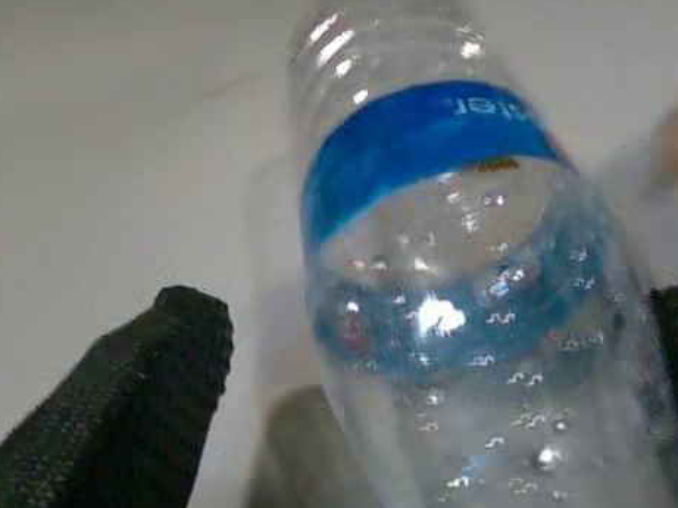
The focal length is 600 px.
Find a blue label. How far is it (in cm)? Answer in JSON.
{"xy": [418, 133], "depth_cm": 9.3}
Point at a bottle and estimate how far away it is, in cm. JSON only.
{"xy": [497, 383], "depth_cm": 7.7}
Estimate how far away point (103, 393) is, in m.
0.067
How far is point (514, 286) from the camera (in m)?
0.081
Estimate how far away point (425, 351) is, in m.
0.080
